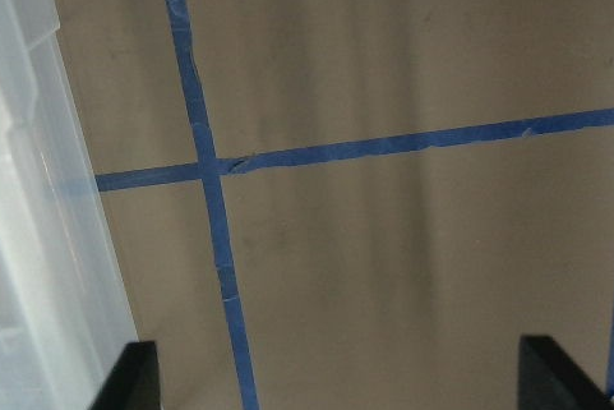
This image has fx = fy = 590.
the blue tape grid at [209, 176] L/R of the gripper = Left
range to the blue tape grid at [209, 176] = 33 centimetres
Up/down (gripper camera) from the gripper's centerline to the blue tape grid at [209, 176] = Up
